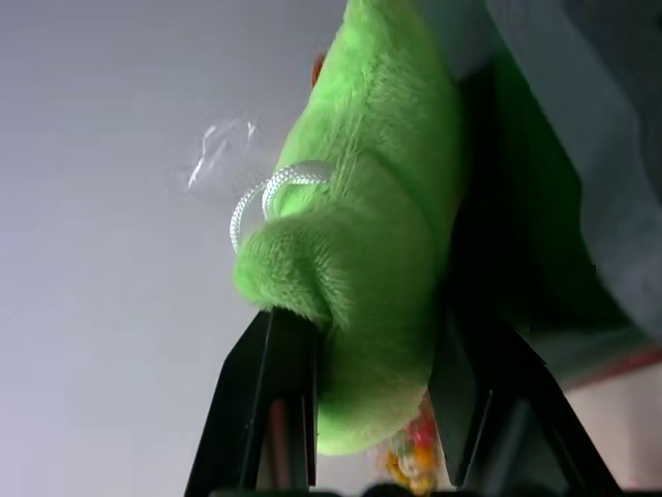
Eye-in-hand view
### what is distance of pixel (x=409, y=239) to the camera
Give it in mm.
About 77 millimetres.

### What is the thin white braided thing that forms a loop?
It is a cord attached to the fuzzy green item.

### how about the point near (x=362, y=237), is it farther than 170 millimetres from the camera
No.

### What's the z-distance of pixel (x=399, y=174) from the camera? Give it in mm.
About 82 millimetres.

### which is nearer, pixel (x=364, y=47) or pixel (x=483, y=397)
Pixel (x=483, y=397).

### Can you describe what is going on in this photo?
A black two-fingered gripper is around a soft, fuzzy bright green item with a white cord loop. A grey object is on the right, and something small and colourful shows between the gripper's fingers near the bottom. The background on the left is a plain pale grey surface.

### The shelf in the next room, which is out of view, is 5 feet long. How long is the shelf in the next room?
The shelf in the next room is 5 feet long.

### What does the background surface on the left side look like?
It is a plain, smooth, pale grey surface.

